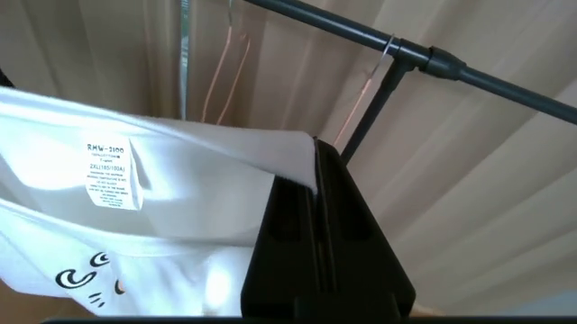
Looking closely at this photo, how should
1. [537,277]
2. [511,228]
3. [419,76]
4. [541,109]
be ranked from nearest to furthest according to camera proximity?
[541,109]
[419,76]
[511,228]
[537,277]

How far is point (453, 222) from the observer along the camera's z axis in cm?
90.4

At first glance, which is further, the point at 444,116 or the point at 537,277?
the point at 537,277

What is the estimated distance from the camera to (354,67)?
0.615 meters

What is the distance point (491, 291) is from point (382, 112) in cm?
96.5

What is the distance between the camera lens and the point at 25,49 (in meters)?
0.811

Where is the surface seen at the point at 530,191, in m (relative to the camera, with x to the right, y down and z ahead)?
(0.627, 0.076, 0.743)

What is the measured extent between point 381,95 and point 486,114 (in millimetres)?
375

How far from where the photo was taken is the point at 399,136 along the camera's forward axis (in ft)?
2.393

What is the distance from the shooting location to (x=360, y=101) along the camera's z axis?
2.120 feet

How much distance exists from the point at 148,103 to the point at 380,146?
69.0 cm

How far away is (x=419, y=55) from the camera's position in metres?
0.360

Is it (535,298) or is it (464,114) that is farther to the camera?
(535,298)

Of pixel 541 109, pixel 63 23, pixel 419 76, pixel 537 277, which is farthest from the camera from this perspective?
pixel 537 277

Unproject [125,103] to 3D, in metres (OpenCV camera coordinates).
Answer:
(-0.472, -0.170, 0.860)

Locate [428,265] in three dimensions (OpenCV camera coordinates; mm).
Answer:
(546, 397, 1115)

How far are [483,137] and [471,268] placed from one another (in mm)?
643

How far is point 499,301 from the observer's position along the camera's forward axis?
115.5 cm

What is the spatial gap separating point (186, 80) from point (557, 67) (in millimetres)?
769

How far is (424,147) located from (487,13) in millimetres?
312

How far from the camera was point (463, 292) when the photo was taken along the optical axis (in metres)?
1.210

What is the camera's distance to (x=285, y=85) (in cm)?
73.0

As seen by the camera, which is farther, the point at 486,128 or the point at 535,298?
the point at 535,298
